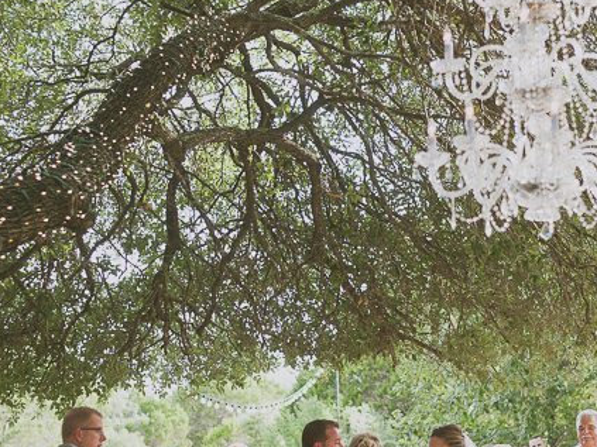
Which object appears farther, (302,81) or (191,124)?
(191,124)

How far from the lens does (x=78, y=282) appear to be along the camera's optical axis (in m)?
11.2

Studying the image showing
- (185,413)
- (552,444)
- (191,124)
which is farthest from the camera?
(185,413)

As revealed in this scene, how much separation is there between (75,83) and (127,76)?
2994 mm

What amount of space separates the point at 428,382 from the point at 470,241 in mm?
12801

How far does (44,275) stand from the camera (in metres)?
10.6

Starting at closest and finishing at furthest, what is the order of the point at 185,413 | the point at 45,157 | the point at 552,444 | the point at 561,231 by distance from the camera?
the point at 45,157 → the point at 561,231 → the point at 552,444 → the point at 185,413

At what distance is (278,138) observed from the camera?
971cm

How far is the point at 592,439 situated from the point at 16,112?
575cm

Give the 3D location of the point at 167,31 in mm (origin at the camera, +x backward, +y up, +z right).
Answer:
(-11355, 1673, -1141)

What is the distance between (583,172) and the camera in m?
6.87

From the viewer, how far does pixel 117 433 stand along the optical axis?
154 feet

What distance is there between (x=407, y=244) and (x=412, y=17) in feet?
8.93

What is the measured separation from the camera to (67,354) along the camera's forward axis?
1094 centimetres

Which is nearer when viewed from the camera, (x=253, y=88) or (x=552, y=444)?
(x=253, y=88)

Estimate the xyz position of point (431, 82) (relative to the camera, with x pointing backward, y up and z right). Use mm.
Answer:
(-8691, 952, 895)

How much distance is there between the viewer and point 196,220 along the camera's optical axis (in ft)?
38.9

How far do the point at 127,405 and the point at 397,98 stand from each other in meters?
42.6

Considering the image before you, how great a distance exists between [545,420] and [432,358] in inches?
454

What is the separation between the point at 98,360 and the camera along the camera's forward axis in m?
11.0

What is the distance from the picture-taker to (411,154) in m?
10.6

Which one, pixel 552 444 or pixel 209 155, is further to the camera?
pixel 552 444

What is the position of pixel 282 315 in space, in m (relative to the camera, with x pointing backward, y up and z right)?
(-11.17, -0.79, -0.13)
